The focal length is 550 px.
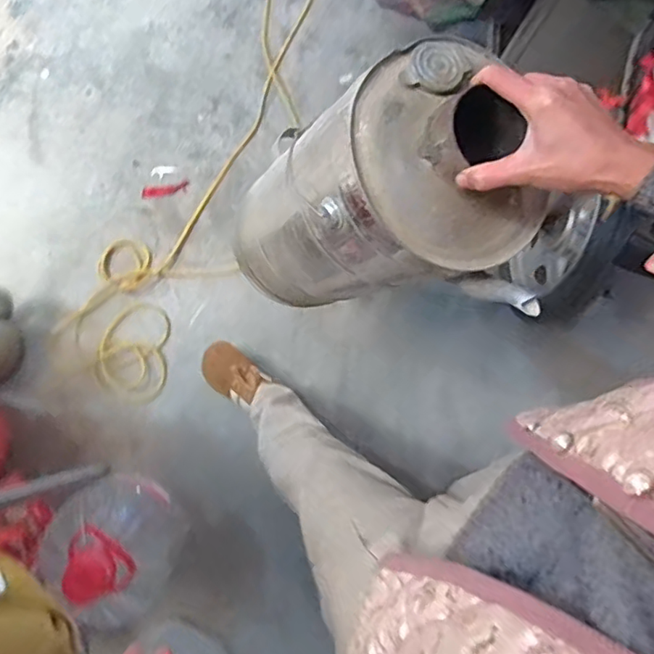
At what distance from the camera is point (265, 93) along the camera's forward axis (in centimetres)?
135.4

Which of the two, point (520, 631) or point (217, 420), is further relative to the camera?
point (217, 420)

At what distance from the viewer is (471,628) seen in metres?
0.282

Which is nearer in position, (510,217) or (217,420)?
(510,217)

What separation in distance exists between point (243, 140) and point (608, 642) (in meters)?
1.293

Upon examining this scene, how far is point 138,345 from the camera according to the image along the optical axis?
120.1 cm

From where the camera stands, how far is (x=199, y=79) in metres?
1.319

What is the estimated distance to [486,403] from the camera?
133.0 cm

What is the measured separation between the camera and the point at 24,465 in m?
1.126

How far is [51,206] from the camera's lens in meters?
1.253

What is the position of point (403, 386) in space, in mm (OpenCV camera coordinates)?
(168, 134, 1329)

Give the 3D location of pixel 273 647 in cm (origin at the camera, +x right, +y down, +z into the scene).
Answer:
(-12.1, 67.5, 119.3)

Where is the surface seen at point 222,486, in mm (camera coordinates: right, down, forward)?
(-237, 348, 1210)

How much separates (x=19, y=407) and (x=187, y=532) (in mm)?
458

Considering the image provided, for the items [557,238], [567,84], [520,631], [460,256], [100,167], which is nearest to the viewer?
[520,631]

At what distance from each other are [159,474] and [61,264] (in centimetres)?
53.3

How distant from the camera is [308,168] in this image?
54.9 centimetres

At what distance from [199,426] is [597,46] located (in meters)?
1.053

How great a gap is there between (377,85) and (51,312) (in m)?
0.986

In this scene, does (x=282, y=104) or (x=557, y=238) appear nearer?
(x=557, y=238)

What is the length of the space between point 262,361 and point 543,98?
0.930 m

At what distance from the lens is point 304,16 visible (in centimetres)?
141.4

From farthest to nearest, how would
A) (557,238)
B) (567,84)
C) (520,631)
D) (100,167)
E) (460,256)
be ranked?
(100,167), (557,238), (460,256), (567,84), (520,631)
